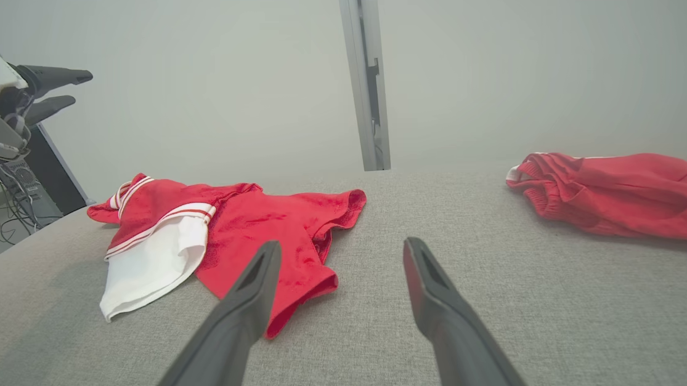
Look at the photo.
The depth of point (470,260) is 25.1 cm.
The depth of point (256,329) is 7.8 cm.
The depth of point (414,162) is 76.8 cm.
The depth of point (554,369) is 16.6 cm.
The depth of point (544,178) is 30.3 cm.
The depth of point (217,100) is 76.9 cm.
